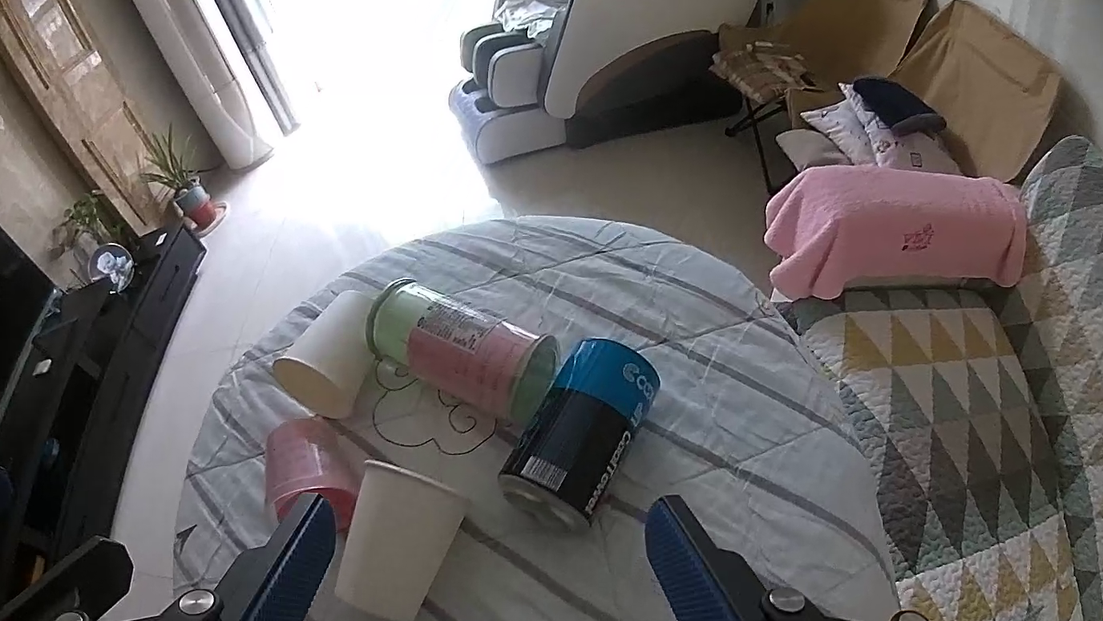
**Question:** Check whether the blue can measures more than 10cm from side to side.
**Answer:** No.

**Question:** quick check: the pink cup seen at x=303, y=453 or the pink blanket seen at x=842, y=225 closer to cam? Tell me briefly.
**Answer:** The pink cup is in front.

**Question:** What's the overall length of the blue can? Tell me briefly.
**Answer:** Best guess, 11.5cm.

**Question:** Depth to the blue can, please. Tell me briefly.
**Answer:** Its depth is about 26.4cm.

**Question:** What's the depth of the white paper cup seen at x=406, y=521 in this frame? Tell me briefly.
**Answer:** Depth: 26.8cm.

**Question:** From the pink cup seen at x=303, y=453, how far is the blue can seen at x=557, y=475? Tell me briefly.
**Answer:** approx 16.7cm

